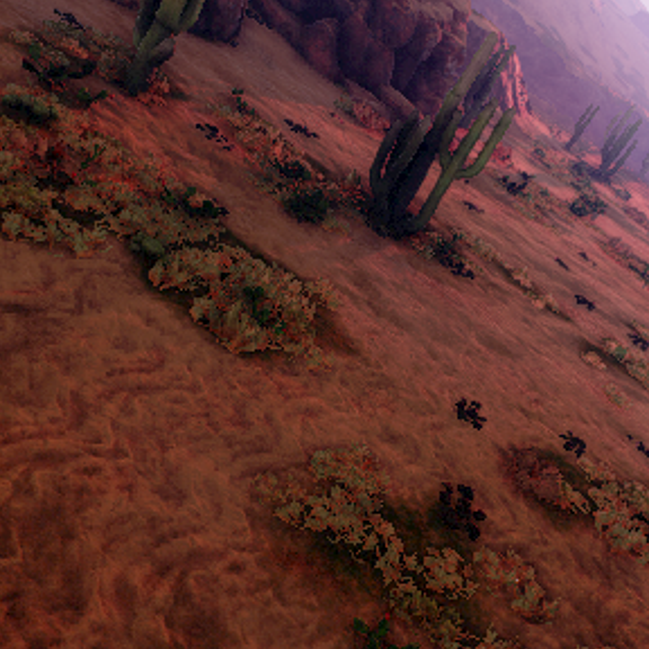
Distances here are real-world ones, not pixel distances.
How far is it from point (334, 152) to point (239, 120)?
2.82m

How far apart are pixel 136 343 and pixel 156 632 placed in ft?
11.1

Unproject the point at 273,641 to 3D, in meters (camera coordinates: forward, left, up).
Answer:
(5.23, 0.38, -2.41)

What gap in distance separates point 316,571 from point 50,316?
355cm

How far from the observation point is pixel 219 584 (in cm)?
542

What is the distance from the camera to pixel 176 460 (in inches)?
249

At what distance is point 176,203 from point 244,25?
13.1 meters

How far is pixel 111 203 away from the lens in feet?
31.3

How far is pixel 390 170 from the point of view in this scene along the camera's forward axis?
46.5ft

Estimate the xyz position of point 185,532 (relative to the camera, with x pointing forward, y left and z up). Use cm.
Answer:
(571, 111, -170)

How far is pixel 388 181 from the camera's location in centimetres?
1442

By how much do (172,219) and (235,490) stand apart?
465cm

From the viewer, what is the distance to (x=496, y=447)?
9580 millimetres

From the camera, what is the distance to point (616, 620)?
24.9ft

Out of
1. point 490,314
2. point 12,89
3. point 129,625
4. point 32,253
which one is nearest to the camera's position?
point 129,625

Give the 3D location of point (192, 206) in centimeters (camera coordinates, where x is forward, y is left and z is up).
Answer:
(1092, 188, 165)

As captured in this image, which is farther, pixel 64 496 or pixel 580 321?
pixel 580 321

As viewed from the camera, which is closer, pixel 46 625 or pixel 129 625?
pixel 46 625

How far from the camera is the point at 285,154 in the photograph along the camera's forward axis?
49.8ft

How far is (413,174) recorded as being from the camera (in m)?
14.8

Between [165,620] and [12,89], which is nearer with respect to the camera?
[165,620]

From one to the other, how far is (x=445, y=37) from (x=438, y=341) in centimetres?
1789

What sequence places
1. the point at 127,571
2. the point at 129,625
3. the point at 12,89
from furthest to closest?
the point at 12,89
the point at 127,571
the point at 129,625
